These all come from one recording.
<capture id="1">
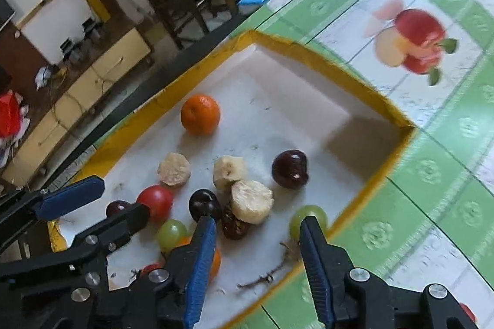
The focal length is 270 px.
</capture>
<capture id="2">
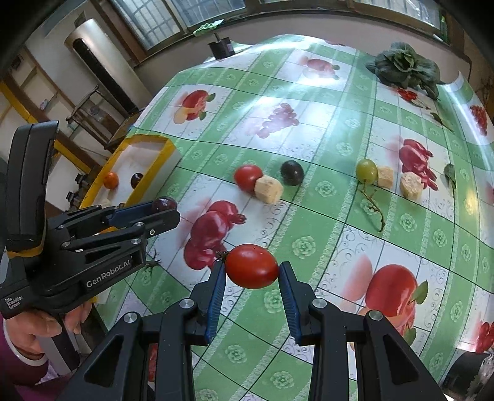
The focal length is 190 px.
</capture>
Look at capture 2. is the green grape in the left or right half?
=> Right
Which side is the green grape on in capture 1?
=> Left
